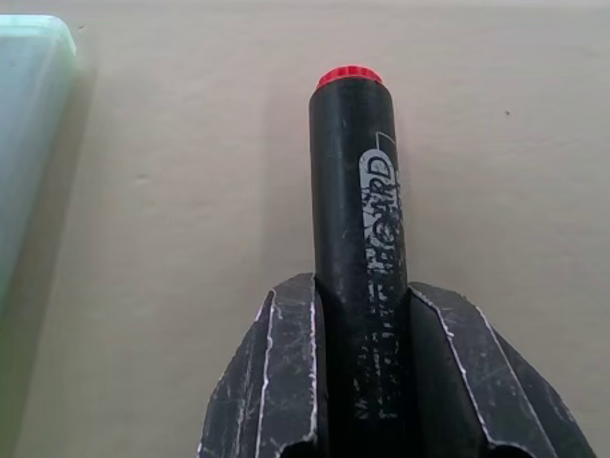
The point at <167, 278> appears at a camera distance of 10.9 centimetres.
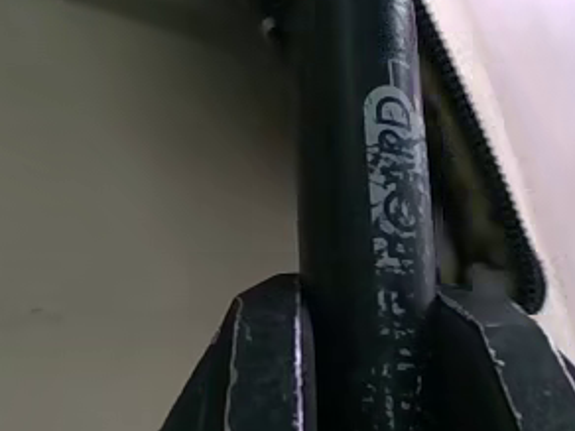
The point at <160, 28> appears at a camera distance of 17.4 centimetres.
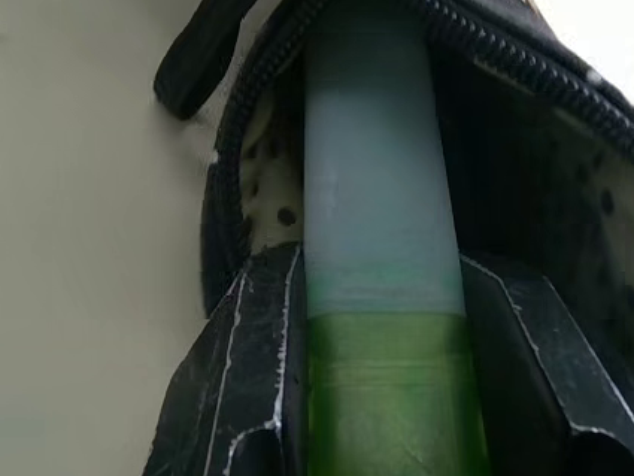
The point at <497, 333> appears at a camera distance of 7.5 centimetres.
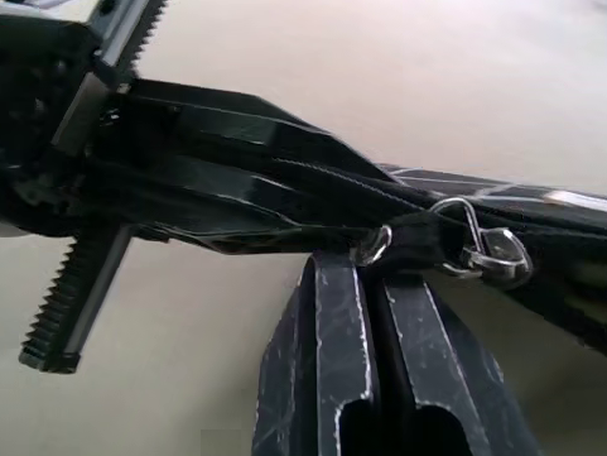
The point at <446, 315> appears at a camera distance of 7.2 centimetres.
